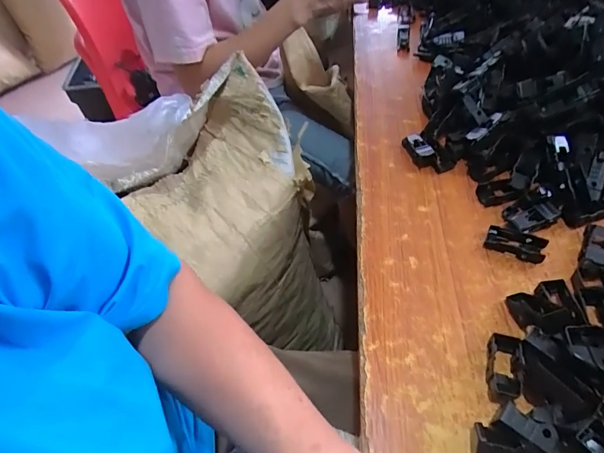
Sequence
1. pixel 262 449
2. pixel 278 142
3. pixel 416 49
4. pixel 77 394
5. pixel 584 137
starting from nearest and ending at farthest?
pixel 77 394, pixel 262 449, pixel 584 137, pixel 278 142, pixel 416 49

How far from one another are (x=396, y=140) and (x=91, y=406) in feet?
1.448

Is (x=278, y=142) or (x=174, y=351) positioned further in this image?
(x=278, y=142)

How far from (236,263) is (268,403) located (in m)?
0.269

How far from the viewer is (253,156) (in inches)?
22.17

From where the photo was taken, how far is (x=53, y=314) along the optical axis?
21.0 centimetres

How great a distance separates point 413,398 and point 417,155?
286 millimetres

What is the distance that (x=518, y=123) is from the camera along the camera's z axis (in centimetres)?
45.5

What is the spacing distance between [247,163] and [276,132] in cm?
5.8

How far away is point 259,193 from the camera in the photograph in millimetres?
538

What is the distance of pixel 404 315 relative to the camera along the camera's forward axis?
0.361 m

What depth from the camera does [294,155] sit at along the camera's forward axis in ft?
1.975

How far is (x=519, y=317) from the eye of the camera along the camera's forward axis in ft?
1.141

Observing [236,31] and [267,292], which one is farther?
[236,31]

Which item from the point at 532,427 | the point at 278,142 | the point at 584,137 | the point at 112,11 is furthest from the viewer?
the point at 112,11

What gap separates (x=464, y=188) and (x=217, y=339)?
327 millimetres

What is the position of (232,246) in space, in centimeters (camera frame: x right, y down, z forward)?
(-8.8, 2.6, 50.7)

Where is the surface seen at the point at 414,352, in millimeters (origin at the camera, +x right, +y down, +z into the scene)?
(96, 107, 341)

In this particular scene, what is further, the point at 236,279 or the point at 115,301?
the point at 236,279

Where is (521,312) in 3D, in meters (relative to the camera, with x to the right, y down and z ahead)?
(0.190, 0.075, 0.346)

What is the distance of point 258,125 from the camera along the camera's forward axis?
1.836 feet

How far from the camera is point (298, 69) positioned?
77.0cm

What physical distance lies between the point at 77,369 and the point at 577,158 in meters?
0.481
